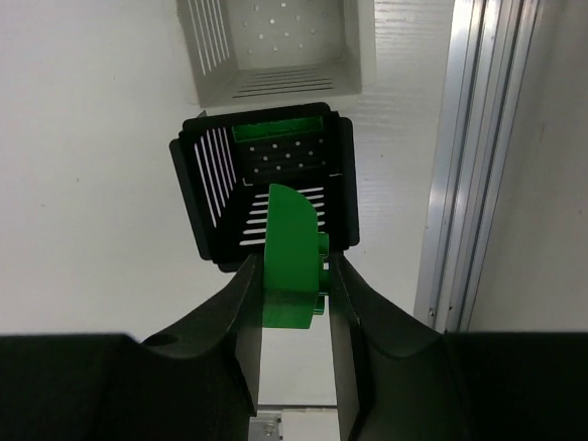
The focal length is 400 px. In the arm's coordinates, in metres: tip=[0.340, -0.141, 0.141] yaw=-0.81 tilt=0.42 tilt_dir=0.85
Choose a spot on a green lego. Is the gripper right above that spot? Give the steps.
Green lego: at (286, 239)
Where the gripper would land: (296, 261)
Offset right in the image ≈ -0.003 m
Offset up in the image ≈ 0.010 m
Image right, in the arm's axes = (cos(yaw), sin(yaw)) = (cos(-0.81), sin(-0.81)) = (0.689, -0.724)
Image up, in the arm's axes = (-sin(yaw), cos(yaw)) = (0.724, 0.689)
Move = offset right * image right + offset up * image up = -0.003 * (0.689, -0.724) + 0.010 * (0.724, 0.689) = (0.005, 0.009) m
New position = tip + move = (0.340, -0.141) + (0.005, 0.009) = (0.345, -0.132) m
Length of the move = sqrt(0.005^2 + 0.009^2) = 0.010 m
Lined up (within 0.02 m)? 0.010 < 0.02, so yes
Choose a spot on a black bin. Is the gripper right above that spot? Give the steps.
Black bin: at (198, 194)
Where the gripper would land: (296, 261)
Offset right in the image ≈ -0.053 m
Offset up in the image ≈ 0.001 m
Image right, in the arm's axes = (cos(yaw), sin(yaw)) = (cos(-0.81), sin(-0.81)) = (0.689, -0.724)
Image up, in the arm's axes = (-sin(yaw), cos(yaw)) = (0.724, 0.689)
Move = offset right * image right + offset up * image up = -0.053 * (0.689, -0.724) + 0.001 * (0.724, 0.689) = (-0.036, 0.039) m
New position = tip + move = (0.340, -0.141) + (-0.036, 0.039) = (0.304, -0.102) m
Length of the move = sqrt((-0.036)^2 + 0.039^2) = 0.053 m
Lined up (within 0.02 m)? 0.053 >= 0.02, so no
